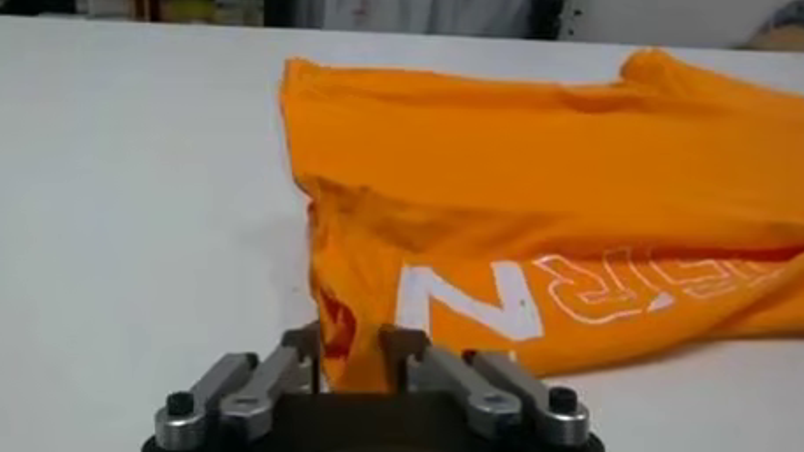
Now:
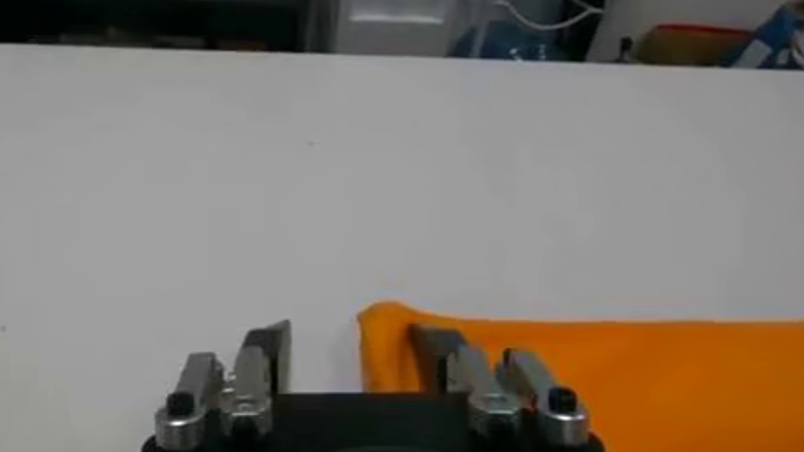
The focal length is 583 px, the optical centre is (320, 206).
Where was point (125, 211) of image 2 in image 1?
[154, 92]
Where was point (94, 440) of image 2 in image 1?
[142, 168]
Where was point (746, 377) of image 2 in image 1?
[543, 162]
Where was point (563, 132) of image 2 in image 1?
[459, 68]
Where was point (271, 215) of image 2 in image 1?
[250, 96]
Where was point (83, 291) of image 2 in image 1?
[130, 120]
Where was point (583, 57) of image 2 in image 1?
hidden
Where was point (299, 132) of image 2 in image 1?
[271, 63]
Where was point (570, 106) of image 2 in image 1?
[468, 57]
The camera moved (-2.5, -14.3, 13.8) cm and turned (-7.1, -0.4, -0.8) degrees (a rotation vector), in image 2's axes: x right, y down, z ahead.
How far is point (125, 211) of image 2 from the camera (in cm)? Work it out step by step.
In image 1: (154, 92)
Lens distortion: small
Corrected for the turn = (154, 92) rotated by (7.1, 0.4, 0.8) degrees = (155, 13)
Disparity in y = 13 - 211 = -198 px
Pixels from centre = 13 - 206 = -193 px
Depth = (focal length * move down - pixels from centre * move ahead) / disparity = (583 * (-14.3) - (-193) * 13.8) / (-198) = (-8336.9 - (-2663.4)) / (-198) = -5673.5 / (-198) = 28.7 cm
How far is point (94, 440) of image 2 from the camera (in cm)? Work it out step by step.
In image 1: (142, 168)
Lens distortion: small
Corrected for the turn = (142, 168) rotated by (7.1, 0.4, 0.8) degrees = (145, 92)
Disparity in y = 92 - 440 = -348 px
Pixels from centre = 92 - 206 = -114 px
Depth = (focal length * move down - pixels from centre * move ahead) / disparity = (583 * (-14.3) - (-114) * 13.8) / (-348) = (-8336.9 - (-1573.2)) / (-348) = -6763.7 / (-348) = 19.4 cm
